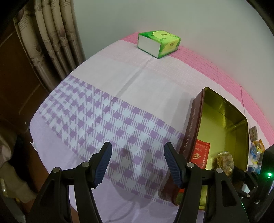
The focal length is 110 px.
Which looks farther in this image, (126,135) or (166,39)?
(166,39)

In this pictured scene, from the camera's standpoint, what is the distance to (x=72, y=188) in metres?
0.127

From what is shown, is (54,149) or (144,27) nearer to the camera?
(54,149)

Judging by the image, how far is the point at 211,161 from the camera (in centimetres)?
16.4

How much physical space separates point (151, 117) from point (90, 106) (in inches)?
4.79

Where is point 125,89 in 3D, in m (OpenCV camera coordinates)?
(-0.024, -0.057, 0.222)

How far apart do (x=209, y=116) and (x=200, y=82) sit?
11.4 cm

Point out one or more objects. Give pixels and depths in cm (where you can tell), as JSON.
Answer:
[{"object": "red packet", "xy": [200, 154], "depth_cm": 16.0}, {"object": "clear packet", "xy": [224, 161]}, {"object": "tin", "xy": [193, 119], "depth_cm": 17.8}]

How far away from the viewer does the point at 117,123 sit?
0.186 meters

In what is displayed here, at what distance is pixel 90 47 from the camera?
0.619 metres

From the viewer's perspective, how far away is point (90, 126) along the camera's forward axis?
0.593 feet

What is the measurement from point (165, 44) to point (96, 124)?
284mm

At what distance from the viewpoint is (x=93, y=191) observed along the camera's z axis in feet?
0.425

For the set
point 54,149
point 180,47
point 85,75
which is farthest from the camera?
point 180,47

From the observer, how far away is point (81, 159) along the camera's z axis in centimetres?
15.2

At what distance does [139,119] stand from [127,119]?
0.82 inches

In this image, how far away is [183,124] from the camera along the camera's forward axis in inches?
7.73

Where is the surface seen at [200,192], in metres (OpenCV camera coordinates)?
(0.038, 0.047, 0.043)
